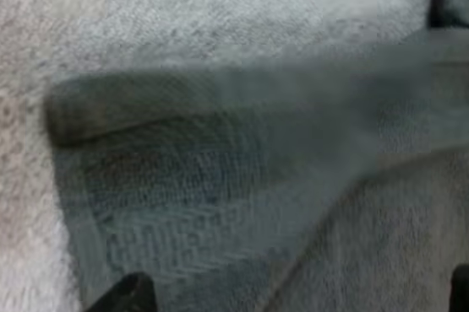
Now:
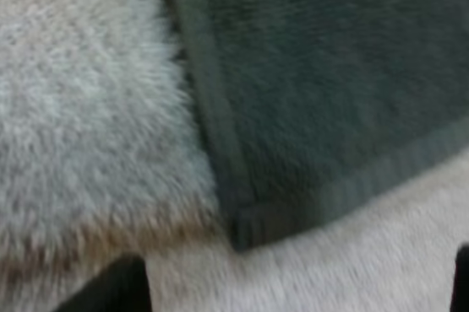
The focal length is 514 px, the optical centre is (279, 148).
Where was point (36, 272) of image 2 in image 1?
out of view
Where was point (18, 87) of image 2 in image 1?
out of view
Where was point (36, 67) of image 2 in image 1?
out of view
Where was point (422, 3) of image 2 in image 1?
out of view
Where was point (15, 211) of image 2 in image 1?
out of view
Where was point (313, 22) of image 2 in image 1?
out of view
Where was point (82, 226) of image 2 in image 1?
out of view
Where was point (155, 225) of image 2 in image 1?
out of view
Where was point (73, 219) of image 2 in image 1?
out of view
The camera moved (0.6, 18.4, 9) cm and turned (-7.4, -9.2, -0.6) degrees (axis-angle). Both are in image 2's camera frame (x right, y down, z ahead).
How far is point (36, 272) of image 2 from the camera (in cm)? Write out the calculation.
Match in image 1: out of view, so can't triangulate
Depth ≈ 11.5 cm
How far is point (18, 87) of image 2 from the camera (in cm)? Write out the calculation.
Match in image 1: out of view, so can't triangulate
Depth ≈ 10.9 cm
